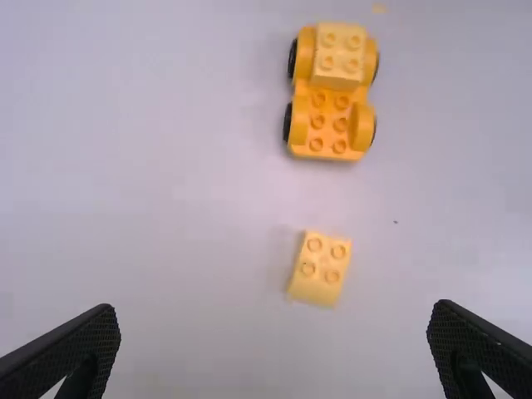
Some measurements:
Prompt: If the gripper were to line up with the pale yellow plastic block located at (338, 55), would it shift left or right?
Response: Right

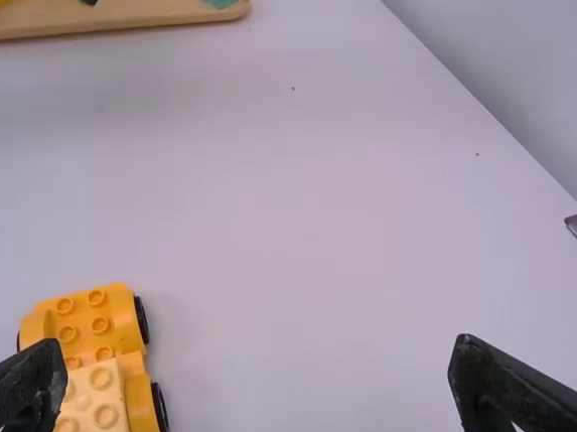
Prompt: If the gripper were to line up with the lighter yellow block located at (97, 401), would it shift left or right?
Response: Left

